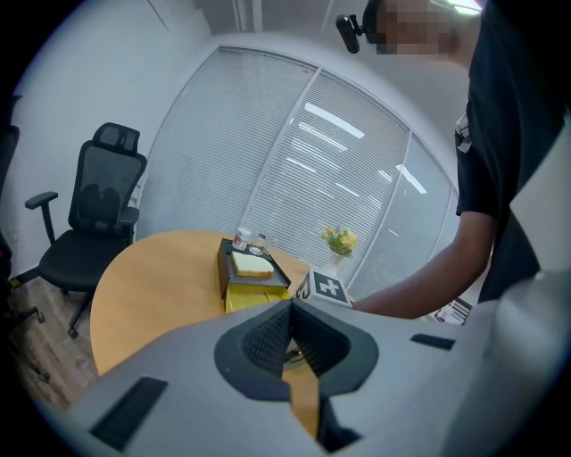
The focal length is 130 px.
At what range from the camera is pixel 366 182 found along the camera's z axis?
101.3cm

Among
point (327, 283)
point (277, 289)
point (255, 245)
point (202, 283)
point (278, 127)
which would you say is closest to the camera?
point (327, 283)

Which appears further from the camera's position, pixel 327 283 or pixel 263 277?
pixel 263 277

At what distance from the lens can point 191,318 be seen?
22.4 centimetres

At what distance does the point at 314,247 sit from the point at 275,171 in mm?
672

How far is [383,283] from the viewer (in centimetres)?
121.2

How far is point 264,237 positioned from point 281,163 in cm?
68.5

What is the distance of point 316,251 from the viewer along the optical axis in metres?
1.089

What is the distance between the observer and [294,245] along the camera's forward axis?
1.068 m

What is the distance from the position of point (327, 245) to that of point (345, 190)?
1.566ft

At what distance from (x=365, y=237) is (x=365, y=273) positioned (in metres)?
0.365

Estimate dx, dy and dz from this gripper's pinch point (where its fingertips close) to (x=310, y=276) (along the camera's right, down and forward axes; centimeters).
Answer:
(2.9, 1.9, 9.1)

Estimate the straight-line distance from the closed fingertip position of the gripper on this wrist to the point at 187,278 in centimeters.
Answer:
37.7

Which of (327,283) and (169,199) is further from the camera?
(169,199)

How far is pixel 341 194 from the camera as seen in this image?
1019 millimetres

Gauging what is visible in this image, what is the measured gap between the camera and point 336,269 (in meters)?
0.595

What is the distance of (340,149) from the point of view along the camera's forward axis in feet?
3.122

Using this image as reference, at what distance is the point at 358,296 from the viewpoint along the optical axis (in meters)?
1.215

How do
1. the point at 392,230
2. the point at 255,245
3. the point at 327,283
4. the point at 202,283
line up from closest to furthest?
the point at 327,283, the point at 202,283, the point at 255,245, the point at 392,230

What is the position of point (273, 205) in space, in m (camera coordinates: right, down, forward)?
(-0.102, -0.180, 1.002)

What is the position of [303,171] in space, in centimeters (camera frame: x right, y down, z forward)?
(12.8, -43.8, 97.0)

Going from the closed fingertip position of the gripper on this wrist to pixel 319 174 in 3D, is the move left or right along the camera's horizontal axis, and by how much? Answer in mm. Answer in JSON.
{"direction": "right", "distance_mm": 246}

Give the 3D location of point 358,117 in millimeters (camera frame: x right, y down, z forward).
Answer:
(629, -992, 901)

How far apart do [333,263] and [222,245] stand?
47.8 centimetres

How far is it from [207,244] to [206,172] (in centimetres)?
67.2

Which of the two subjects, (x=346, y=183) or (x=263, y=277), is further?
(x=346, y=183)

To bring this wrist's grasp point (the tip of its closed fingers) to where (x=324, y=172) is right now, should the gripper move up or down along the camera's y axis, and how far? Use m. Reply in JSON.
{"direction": "up", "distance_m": 0.496}
